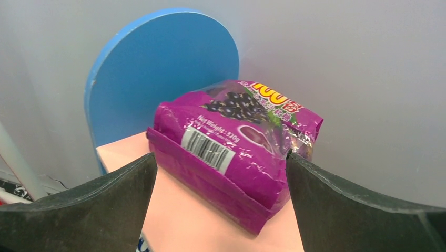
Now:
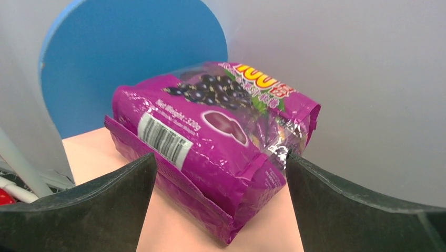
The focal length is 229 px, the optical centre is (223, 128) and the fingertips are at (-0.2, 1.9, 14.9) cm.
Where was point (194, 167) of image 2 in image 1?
[237, 172]
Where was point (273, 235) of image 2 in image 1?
[291, 228]
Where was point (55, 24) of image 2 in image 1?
[109, 47]
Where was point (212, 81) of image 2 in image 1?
[236, 98]
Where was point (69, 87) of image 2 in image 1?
[110, 101]
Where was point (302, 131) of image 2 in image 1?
[311, 141]
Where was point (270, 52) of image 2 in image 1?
[276, 71]
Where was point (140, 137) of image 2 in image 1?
[184, 147]
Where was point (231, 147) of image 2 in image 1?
[265, 155]
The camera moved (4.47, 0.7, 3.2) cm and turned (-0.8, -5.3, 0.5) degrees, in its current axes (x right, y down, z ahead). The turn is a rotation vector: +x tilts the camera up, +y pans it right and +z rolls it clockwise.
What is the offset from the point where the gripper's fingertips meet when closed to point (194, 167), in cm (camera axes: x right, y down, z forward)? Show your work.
Match in image 1: (237, 172)
Lens distortion: small
With the camera's turn undone = (237, 172) rotated by (0.8, 5.3, -0.5) degrees = (259, 169)
Shift in x = 259 − 194 = 65 px
Pixels from centre = 259 − 223 = 36 px
Depth = (focal length × move right − pixels from centre × move ahead) ÷ shift = (229 × 4.47 − 36 × 3.2) ÷ 65 = (1023.63 − 115.2) ÷ 65 = 908.43 ÷ 65 = 14.0 cm
Right of the camera = (x − centre x) × depth ÷ focal length = (194 − 223) × 14.0 ÷ 229 = -1.8 cm
Down from the camera = (y − centre y) × depth ÷ focal length = (167 − 128) × 14.0 ÷ 229 = 2.4 cm
Offset = (right, down, depth) − fingertips = (-1.8, 2.4, 14.0) − (-0.2, 1.9, 14.9) = (-1.6, 0.5, -0.9) cm
Would closing now pinch that exact spot? yes
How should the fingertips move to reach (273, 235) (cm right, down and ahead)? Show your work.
Match in image 1: (291, 228)
Lens distortion: small
With the camera's turn undone = (291, 228) rotated by (0.8, 5.3, -0.5) degrees = (315, 227)
Shift in x = 315 − 273 = 42 px
Pixels from centre = 315 − 223 = 92 px
Depth = (focal length × move right − pixels from centre × move ahead) ÷ shift = (229 × 4.47 − 92 × 3.2) ÷ 42 = (1023.63 − 294.4) ÷ 42 = 729.23 ÷ 42 = 17.4 cm
Right of the camera = (x − centre x) × depth ÷ focal length = (273 − 223) × 17.4 ÷ 229 = 3.8 cm
Down from the camera = (y − centre y) × depth ÷ focal length = (235 − 128) × 17.4 ÷ 229 = 8.1 cm
Offset = (right, down, depth) − fingertips = (3.8, 8.1, 17.4) − (-0.2, 1.9, 14.9) = (4.0, 6.2, 2.5) cm
Would closing now pinch that exact spot? no
